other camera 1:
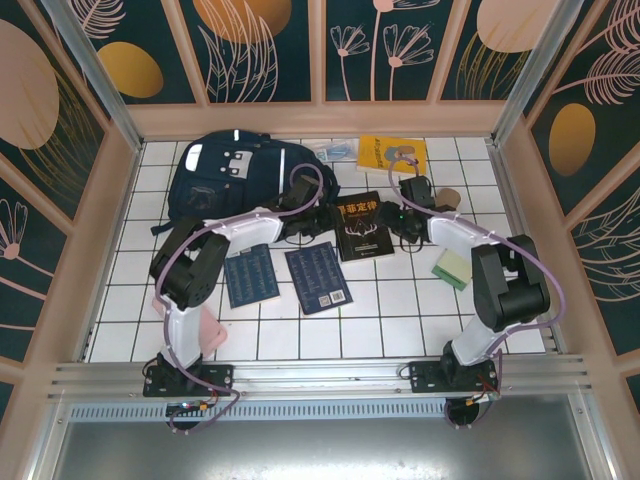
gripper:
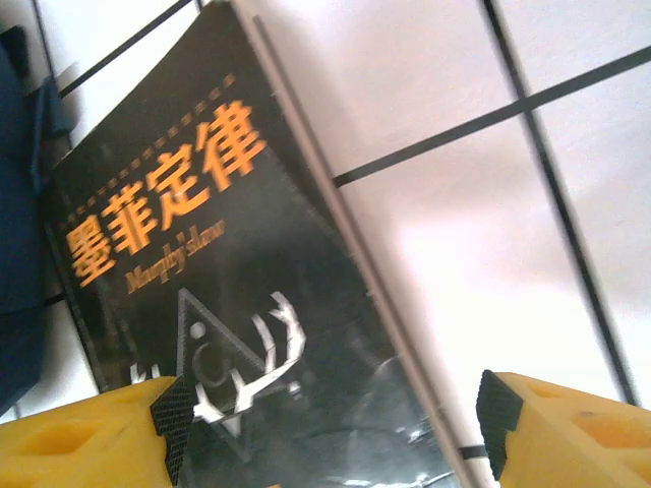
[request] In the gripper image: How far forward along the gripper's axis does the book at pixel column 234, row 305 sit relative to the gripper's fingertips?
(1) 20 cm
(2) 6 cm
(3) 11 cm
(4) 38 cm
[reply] (2)
